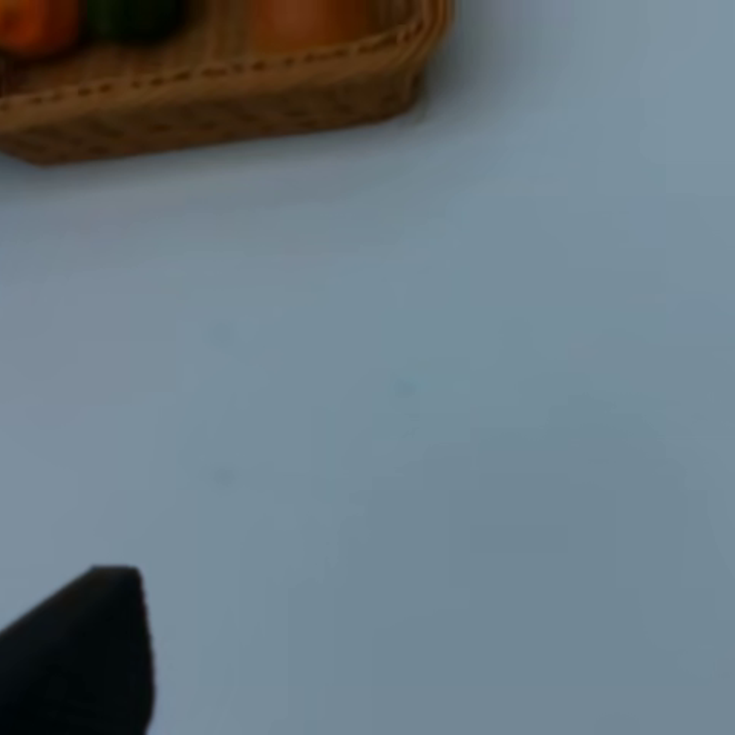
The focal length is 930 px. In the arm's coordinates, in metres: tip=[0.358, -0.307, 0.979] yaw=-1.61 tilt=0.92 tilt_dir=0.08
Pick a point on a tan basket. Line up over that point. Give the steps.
Tan basket: pixel (196, 84)
Where the gripper would land: below the picture
Gap right in the picture ~ -0.151 m
Gap up in the picture ~ 0.297 m
Picture right, in the arm's axes = (cos(yaw), sin(yaw)) = (cos(-1.61), sin(-1.61)) = (-0.039, -0.999)
Picture up, in the arm's axes = (-sin(yaw), cos(yaw)) = (0.999, -0.039)
Move = gap right * picture right + gap up * picture up = -0.151 * (-0.039, -0.999) + 0.297 * (0.999, -0.039) = (0.303, 0.139) m
Target = tip + move = (0.358, -0.307) + (0.303, 0.139) = (0.661, -0.168) m
Distance to move = sqrt(0.303**2 + 0.139**2) = 0.333 m
Lined up before the move (within 0.02 m)? 0.333 >= 0.02, so no
